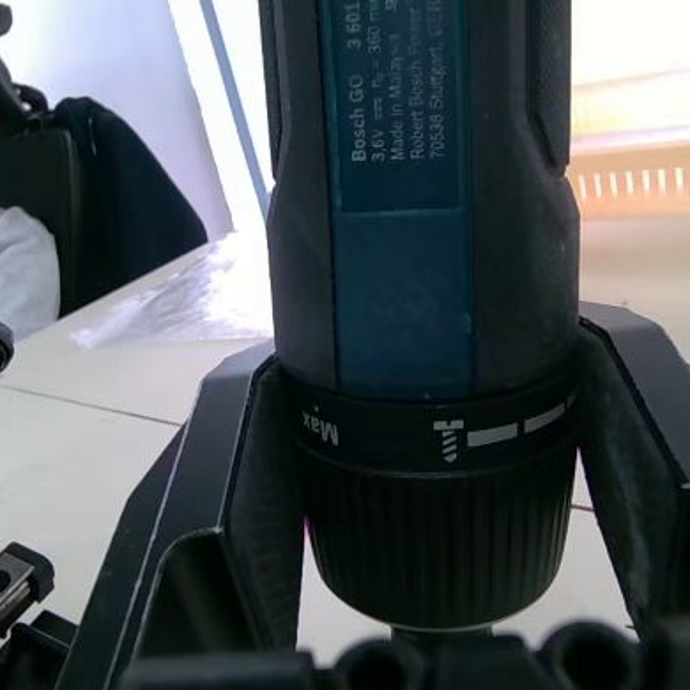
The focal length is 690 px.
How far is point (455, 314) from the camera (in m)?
0.072
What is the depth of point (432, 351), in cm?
7.4
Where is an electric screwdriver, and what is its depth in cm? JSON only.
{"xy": [423, 218], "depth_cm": 7.0}
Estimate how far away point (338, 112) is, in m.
0.069
